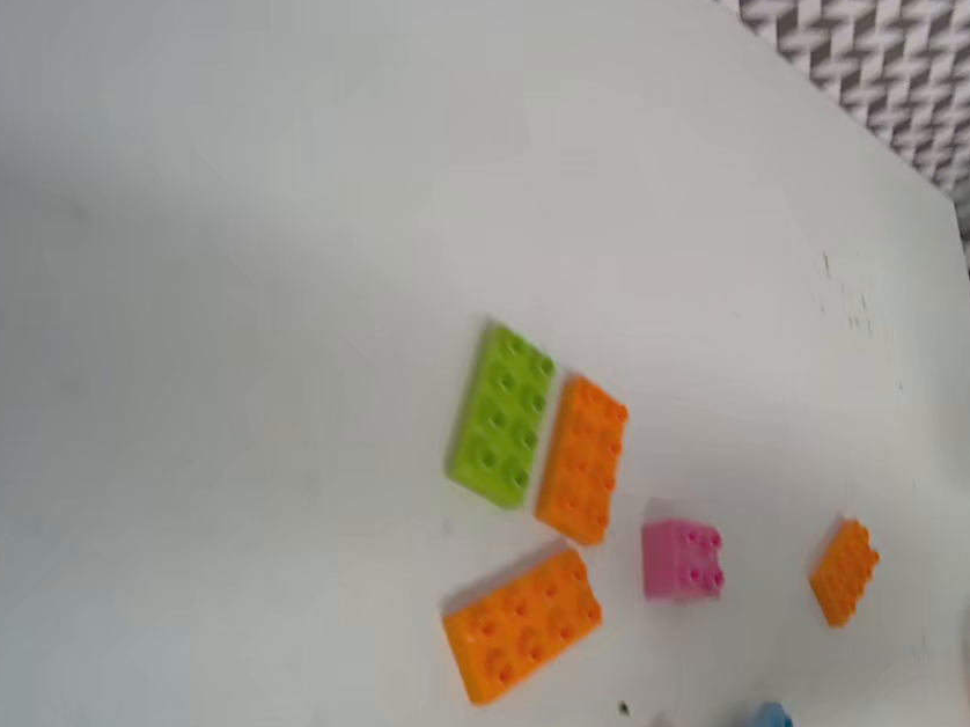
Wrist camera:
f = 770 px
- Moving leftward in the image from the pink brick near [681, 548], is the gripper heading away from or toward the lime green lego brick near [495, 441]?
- Toward
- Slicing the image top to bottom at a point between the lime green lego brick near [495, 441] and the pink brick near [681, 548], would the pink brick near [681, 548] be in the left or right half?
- Right
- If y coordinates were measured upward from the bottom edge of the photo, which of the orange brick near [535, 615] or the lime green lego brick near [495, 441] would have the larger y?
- The lime green lego brick
